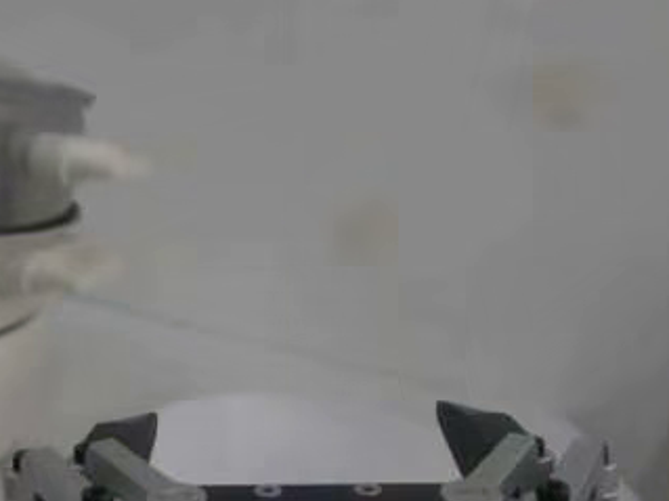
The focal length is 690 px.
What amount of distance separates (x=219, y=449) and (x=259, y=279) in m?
0.28

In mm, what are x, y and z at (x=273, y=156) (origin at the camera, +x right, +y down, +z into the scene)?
(-64, -96, 701)

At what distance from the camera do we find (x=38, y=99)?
0.33 meters

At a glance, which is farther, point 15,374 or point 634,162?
point 634,162

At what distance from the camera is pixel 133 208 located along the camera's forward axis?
27.56 inches

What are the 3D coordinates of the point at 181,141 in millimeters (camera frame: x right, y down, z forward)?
(-157, -111, 694)

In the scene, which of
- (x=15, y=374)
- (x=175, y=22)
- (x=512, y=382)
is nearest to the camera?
(x=15, y=374)

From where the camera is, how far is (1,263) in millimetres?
325

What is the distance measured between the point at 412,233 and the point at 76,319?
347mm

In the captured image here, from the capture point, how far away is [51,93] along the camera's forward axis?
33.8 cm

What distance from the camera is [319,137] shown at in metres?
0.70

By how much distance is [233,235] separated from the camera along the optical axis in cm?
71.1

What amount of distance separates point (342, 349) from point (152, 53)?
0.36 m

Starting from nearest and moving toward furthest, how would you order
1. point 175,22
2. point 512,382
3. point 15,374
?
point 15,374, point 175,22, point 512,382

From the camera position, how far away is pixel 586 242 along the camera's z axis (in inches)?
28.92

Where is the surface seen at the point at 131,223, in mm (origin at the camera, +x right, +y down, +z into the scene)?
(-213, -28, 702)

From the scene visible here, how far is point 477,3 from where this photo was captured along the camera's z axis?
0.69 metres

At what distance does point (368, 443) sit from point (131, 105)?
409 millimetres

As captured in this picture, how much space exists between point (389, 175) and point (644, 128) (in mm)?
258

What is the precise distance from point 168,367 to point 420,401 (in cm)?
24.8

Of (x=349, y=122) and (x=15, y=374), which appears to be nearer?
(x=15, y=374)

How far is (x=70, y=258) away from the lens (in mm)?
356
